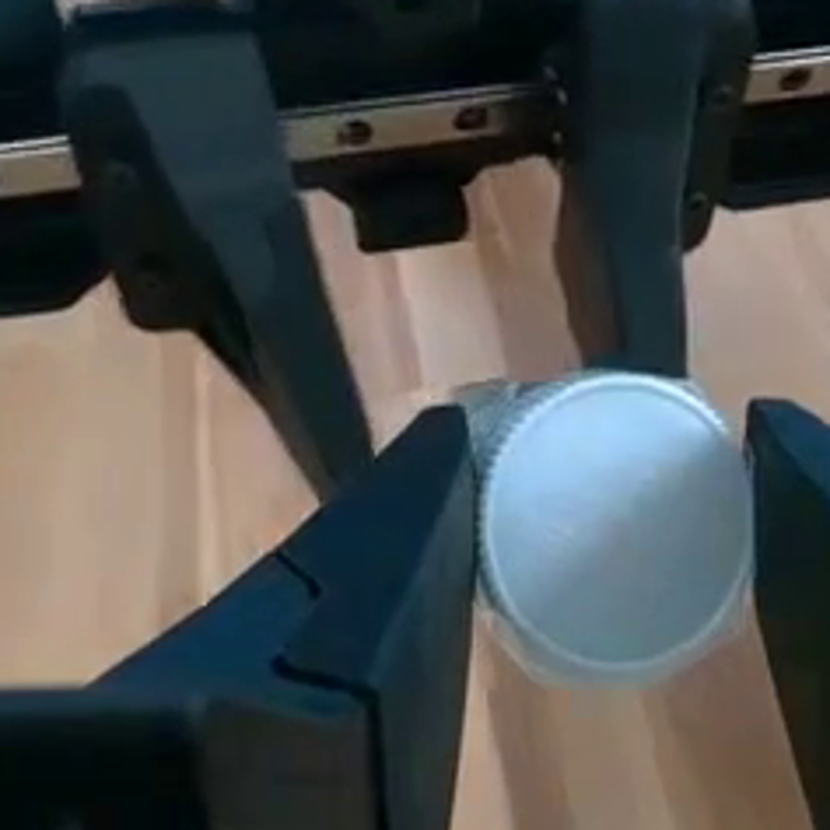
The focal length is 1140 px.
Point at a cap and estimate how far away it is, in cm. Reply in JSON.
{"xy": [614, 478], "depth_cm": 10.2}
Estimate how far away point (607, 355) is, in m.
0.154
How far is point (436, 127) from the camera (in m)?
0.184
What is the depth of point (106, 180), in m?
0.159
